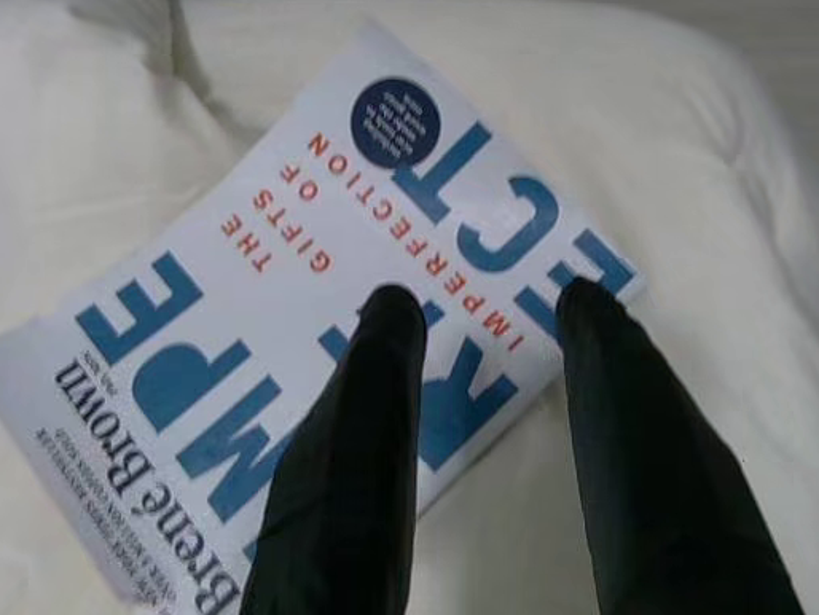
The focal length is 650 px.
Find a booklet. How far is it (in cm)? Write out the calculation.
Position in the image: (155, 399)
Edges: (74, 525), (525, 163)
Span in the image = √((525 - 74)² + (525 - 163)²) = 578 px
Actual span ≈ 19.2 cm
Distance = focal length × actual span / span in the image = 650 × 19.2 / 578 = 21.6 cm
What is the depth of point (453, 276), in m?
0.233
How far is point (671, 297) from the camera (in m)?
0.232
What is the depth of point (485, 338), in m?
0.223
